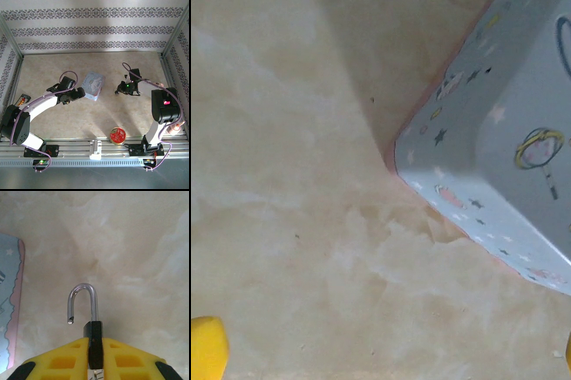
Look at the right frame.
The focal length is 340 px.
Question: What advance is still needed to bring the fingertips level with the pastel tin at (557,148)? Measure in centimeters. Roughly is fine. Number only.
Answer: 5

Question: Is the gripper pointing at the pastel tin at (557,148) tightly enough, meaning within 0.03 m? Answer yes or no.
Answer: no

